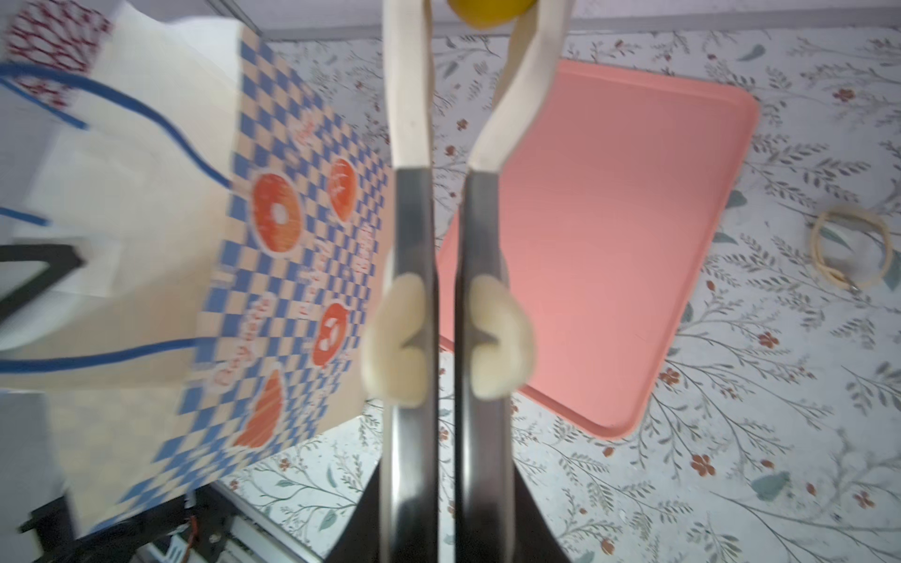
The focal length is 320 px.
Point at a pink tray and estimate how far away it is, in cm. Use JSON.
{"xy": [624, 167], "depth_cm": 36.4}
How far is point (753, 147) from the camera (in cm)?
33.3
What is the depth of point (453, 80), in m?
0.47
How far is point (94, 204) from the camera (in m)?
0.23
